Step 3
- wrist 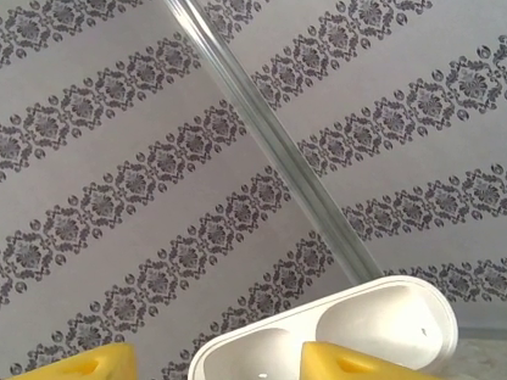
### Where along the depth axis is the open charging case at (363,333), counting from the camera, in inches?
4.1 inches

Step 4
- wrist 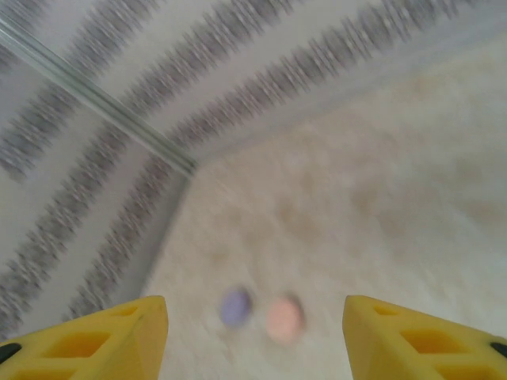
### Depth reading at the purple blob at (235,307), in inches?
16.6 inches

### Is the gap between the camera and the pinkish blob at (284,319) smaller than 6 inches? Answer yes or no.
no

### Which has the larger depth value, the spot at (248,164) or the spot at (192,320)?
the spot at (248,164)

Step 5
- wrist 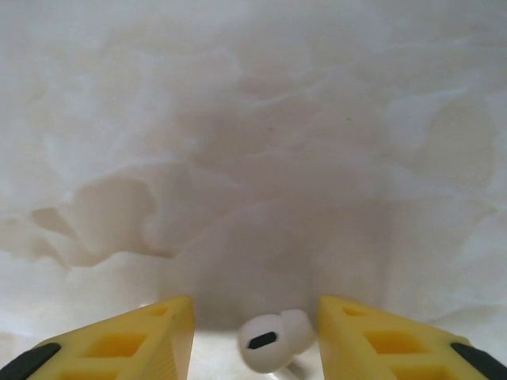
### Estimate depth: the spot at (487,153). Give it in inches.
3.3 inches

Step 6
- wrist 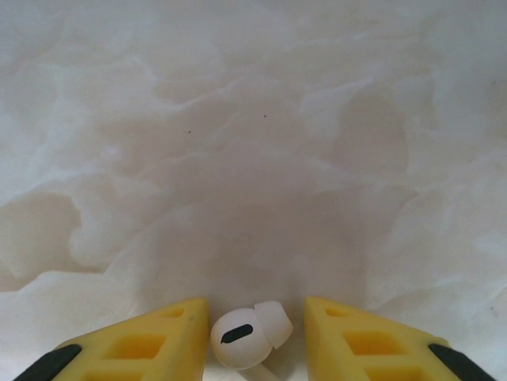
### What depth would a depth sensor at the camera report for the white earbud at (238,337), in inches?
3.4 inches

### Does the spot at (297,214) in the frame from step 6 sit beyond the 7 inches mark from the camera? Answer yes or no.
no

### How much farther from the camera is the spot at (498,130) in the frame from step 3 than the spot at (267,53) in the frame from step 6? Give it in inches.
19.1 inches

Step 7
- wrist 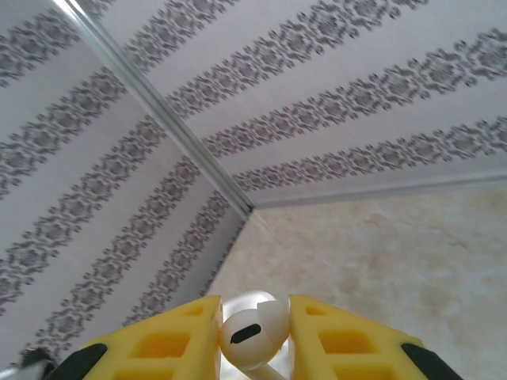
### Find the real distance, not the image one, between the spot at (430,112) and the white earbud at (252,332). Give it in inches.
20.8 inches

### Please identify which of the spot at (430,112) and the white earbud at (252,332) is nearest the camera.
the white earbud at (252,332)

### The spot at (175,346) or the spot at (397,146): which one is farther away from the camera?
the spot at (397,146)

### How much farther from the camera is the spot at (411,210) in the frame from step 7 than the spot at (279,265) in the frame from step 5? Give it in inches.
18.5 inches

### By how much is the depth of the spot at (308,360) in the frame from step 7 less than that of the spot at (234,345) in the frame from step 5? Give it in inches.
1.6 inches

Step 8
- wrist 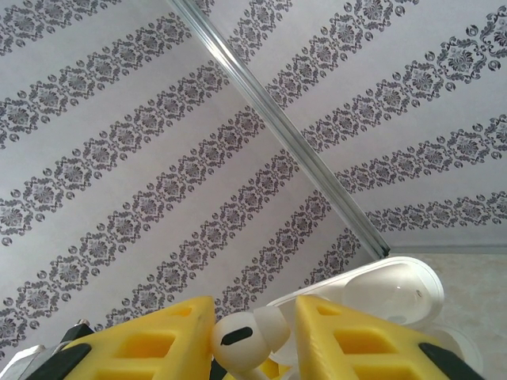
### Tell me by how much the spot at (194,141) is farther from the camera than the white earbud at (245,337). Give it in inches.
23.8 inches

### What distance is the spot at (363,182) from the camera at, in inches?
28.8 inches

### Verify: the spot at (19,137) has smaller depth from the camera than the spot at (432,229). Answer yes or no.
yes

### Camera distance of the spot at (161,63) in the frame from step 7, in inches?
26.7 inches

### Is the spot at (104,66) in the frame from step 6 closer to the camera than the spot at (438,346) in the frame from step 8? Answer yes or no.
no

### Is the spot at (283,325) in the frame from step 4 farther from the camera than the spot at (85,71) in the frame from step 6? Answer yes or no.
yes

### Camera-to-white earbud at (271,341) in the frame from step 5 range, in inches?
3.4 inches

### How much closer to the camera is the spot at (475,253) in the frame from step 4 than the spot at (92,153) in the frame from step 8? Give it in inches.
12.4 inches

